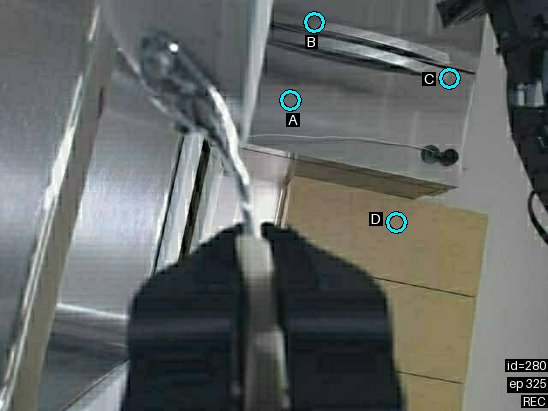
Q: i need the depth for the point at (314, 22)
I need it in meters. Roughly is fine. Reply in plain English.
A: The distance from the camera to the point at (314, 22) is 2.2 m.
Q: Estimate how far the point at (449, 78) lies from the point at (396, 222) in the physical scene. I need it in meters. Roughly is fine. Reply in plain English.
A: In the real scene, the point at (396, 222) and the point at (449, 78) are separated by 0.7 m, point to point.
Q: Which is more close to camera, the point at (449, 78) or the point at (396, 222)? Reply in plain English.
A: Out of the point at (449, 78) and the point at (396, 222), closest to the camera is the point at (449, 78).
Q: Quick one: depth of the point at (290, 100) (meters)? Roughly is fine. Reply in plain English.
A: The z-distance from the camera to the point at (290, 100) is 2.2 m.
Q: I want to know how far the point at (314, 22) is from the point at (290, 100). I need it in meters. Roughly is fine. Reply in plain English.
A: The distance separating the point at (314, 22) and the point at (290, 100) is roughly 0.3 m.
